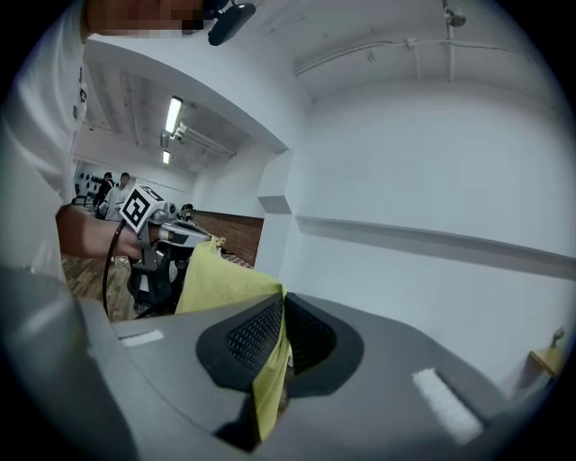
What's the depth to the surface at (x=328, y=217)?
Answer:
Estimated at 1.1 metres.
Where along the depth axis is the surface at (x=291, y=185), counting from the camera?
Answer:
Close to 1.2 metres.
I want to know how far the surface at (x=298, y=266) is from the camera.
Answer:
It's 1.4 metres away.
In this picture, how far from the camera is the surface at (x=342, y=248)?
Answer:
It's roughly 1.1 metres from the lens.
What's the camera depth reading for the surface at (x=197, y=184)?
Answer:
Somewhere near 5.0 metres.
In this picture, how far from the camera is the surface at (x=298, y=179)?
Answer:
Somewhere near 1.3 metres.
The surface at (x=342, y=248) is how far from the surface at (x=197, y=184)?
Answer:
About 6.2 metres apart.
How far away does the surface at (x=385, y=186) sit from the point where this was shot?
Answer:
The surface at (x=385, y=186) sits about 0.8 metres away.
